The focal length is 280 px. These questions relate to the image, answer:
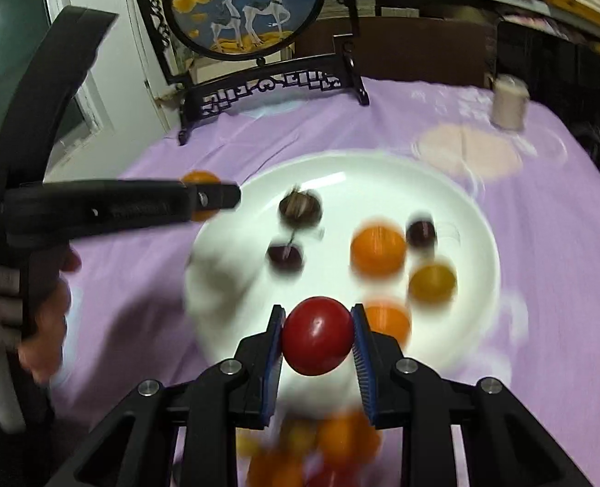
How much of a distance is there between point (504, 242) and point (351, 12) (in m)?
0.49

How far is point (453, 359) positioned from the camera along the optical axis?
13.7 cm

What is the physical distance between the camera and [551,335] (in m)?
0.15

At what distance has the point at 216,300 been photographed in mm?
222

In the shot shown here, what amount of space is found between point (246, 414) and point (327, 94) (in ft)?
2.00

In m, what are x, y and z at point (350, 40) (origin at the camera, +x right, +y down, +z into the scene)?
(0.092, -0.401, 0.447)

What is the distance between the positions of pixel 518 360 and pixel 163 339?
0.29 metres

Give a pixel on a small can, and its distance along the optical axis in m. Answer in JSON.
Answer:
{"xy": [510, 103], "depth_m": 0.321}

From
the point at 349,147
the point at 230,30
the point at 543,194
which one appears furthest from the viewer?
the point at 230,30

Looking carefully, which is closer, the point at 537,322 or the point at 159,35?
the point at 537,322

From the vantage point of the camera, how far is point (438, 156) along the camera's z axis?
1.074 ft

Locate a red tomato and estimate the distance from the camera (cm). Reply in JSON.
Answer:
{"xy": [318, 335], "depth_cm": 9.9}

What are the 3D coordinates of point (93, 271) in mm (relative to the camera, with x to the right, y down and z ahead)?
(-277, 37, 302)

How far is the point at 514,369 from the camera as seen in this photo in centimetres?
14.3

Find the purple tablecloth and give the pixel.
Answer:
(577, 264)

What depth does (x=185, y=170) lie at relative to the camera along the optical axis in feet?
1.42

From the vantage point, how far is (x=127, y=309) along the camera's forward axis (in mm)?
248

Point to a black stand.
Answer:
[249, 1]

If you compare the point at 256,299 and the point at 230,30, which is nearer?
the point at 256,299

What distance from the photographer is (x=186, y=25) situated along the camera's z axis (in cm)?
39.0

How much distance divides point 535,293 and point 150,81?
1.66 m
